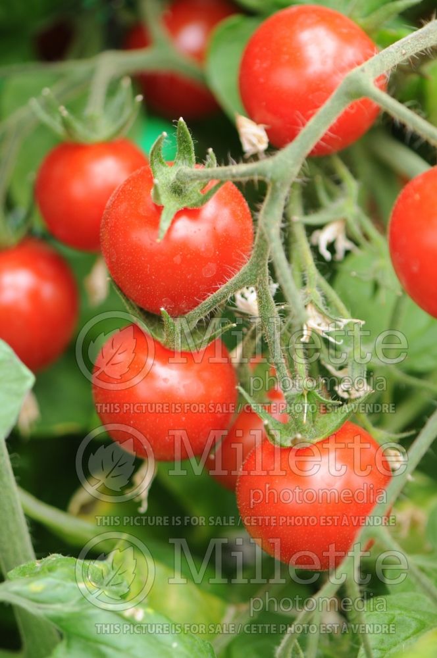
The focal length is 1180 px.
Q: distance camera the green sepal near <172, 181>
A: 0.202 meters
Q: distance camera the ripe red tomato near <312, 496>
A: 0.210 meters
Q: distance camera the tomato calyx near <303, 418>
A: 0.209 meters
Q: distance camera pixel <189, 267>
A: 0.209 meters
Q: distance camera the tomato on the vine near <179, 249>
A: 0.207 meters
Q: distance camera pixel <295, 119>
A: 0.232 meters
